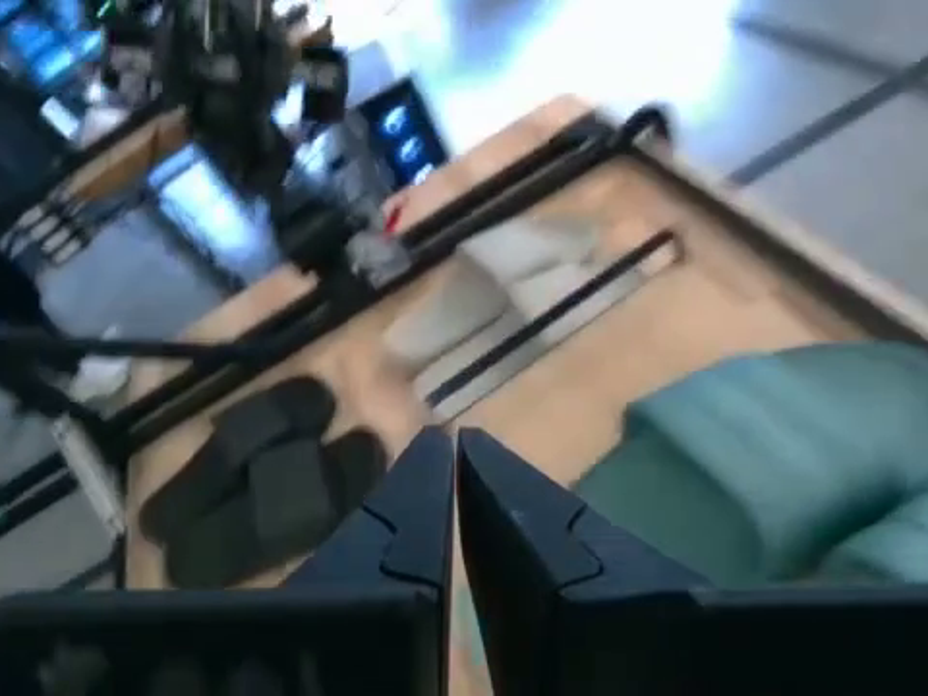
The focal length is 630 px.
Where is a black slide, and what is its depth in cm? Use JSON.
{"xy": [279, 416], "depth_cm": 65.8}
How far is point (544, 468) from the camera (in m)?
0.38
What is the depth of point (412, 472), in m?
0.09
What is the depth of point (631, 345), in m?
0.41
